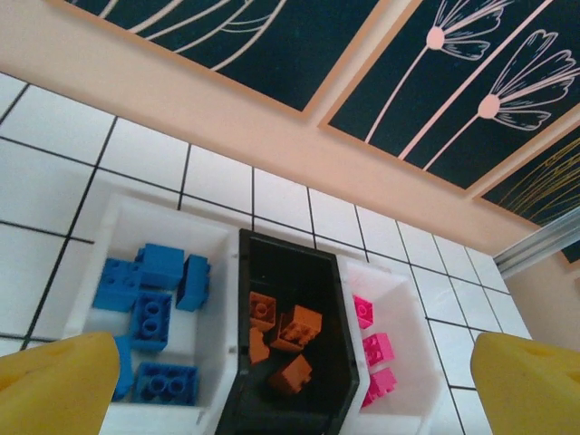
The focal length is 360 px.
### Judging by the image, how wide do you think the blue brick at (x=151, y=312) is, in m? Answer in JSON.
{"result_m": 0.032}

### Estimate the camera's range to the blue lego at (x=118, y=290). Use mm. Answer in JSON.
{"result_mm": 300}

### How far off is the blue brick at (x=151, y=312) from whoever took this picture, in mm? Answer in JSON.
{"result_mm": 328}

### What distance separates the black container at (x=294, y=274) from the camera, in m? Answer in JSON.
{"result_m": 0.416}

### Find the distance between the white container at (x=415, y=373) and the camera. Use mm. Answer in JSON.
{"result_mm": 406}

